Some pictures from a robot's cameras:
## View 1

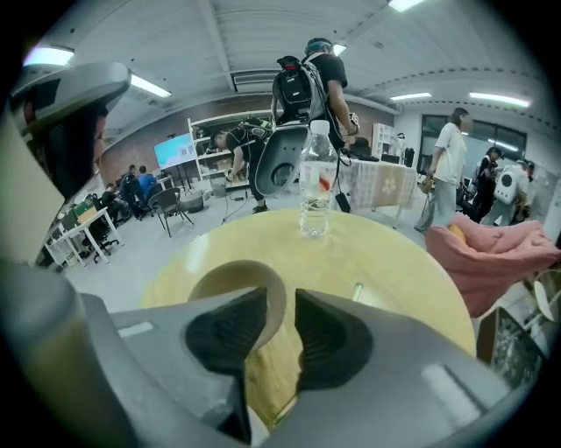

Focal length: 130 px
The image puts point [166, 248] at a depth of 1.5 metres.
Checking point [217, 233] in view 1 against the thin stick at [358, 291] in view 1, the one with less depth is the thin stick at [358, 291] in view 1.
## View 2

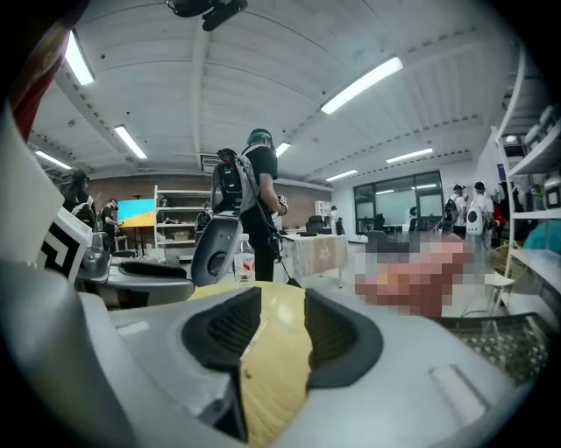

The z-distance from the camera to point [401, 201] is 3.7 metres.
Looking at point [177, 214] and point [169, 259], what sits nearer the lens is point [169, 259].
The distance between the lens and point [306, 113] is 1.9 metres.
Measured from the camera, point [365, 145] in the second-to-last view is 2.1 metres away.
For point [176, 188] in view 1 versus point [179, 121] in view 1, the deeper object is point [179, 121] in view 1.
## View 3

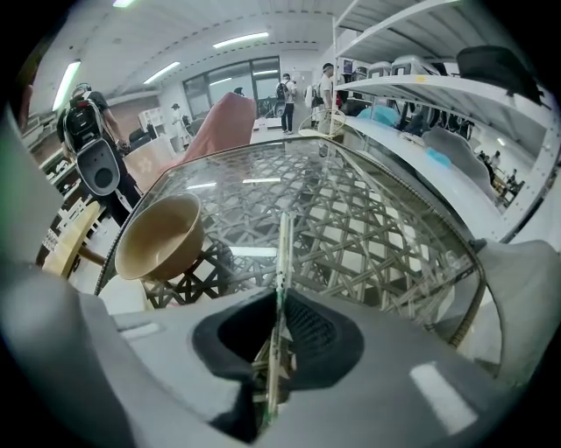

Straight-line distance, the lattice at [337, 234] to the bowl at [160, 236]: 0.2 metres.
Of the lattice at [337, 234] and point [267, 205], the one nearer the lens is the lattice at [337, 234].
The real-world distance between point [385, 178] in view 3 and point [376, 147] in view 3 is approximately 1.9 metres.
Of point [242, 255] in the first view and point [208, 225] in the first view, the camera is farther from point [208, 225] in the first view.
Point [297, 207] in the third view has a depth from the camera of 0.2 metres.
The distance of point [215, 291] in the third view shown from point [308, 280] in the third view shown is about 0.1 metres.
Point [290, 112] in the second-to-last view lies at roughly 1.9 metres from the camera.
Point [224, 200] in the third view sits 0.2 metres from the camera.
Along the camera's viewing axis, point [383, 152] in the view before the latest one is 2.8 metres out.
